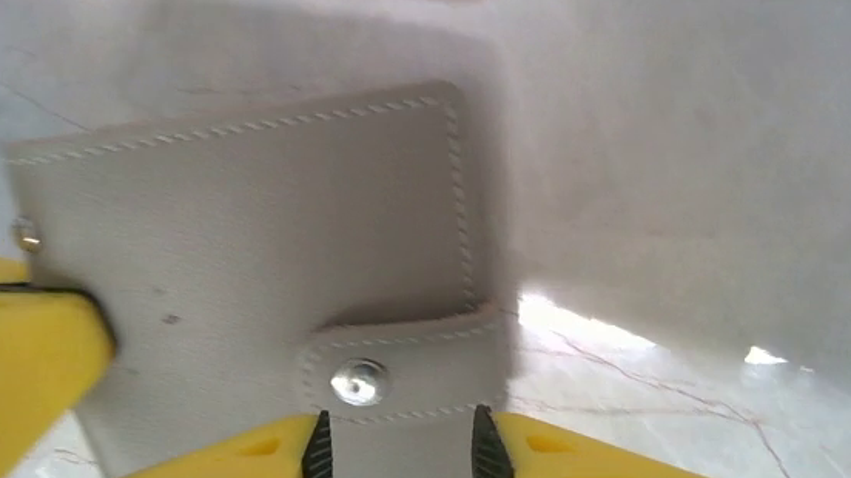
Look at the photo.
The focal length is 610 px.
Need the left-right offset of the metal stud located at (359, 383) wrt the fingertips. 0.008m to the left
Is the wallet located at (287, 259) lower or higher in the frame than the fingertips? higher
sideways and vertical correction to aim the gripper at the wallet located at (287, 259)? 0.021m to the left / 0.017m up
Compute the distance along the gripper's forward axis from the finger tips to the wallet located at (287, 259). 0.028m
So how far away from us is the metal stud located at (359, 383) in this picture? 0.112m
